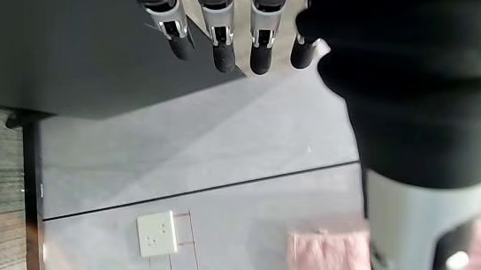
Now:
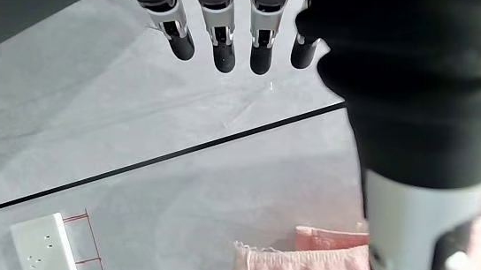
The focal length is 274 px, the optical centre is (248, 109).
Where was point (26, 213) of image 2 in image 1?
[149, 209]
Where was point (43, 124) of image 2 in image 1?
[169, 154]
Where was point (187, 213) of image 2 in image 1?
[254, 217]
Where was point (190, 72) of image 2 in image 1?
[263, 133]
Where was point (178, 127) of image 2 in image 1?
[252, 164]
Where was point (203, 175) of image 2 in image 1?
[265, 194]
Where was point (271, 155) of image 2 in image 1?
[308, 186]
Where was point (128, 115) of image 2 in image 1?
[223, 154]
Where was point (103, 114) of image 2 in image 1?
[208, 152]
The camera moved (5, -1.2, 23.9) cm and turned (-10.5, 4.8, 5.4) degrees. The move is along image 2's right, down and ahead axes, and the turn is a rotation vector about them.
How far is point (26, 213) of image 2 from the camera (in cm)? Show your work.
In image 1: (149, 209)
Lens distortion: small
With the camera's turn undone = (149, 209) rotated by (10.5, -4.8, -5.4) degrees = (136, 167)
Shift in x = 136 - 26 = 110 px
Pixels from centre = 136 - 248 = -112 px
Depth = (focal length * move right - pixels from centre * move ahead) / shift = (274 * 5 - (-112) * 23.9) / 110 = (1370 - (-2676.8)) / 110 = 4046.8 / 110 = 36.8 cm
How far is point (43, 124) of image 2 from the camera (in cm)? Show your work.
In image 1: (169, 154)
Lens distortion: small
With the camera's turn undone = (169, 154) rotated by (10.5, -4.8, -5.4) degrees = (147, 112)
Shift in x = 147 - 43 = 104 px
Pixels from centre = 147 - 248 = -101 px
Depth = (focal length * move right - pixels from centre * move ahead) / shift = (274 * 5 - (-101) * 23.9) / 104 = (1370 - (-2413.9)) / 104 = 3783.9 / 104 = 36.4 cm
